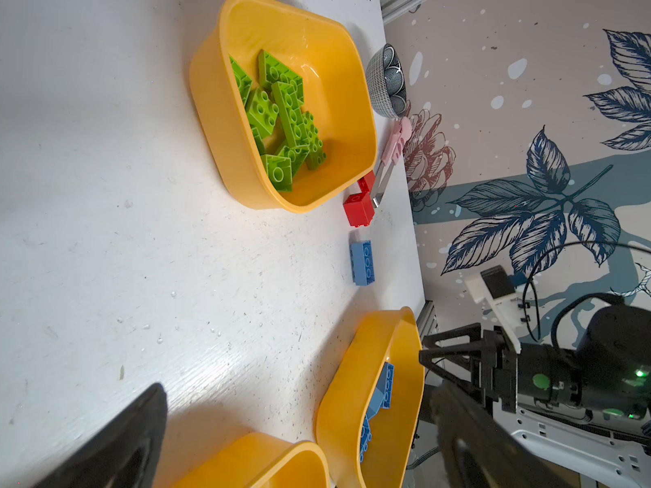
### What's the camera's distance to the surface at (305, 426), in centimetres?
Approximately 32.8 cm

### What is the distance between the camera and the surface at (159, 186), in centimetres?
Approximately 19.8 cm

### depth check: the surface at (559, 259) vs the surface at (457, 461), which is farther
The surface at (559, 259)

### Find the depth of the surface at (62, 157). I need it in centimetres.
Approximately 15.0 cm

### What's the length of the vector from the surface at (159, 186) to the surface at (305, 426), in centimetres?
Approximately 29.3 cm

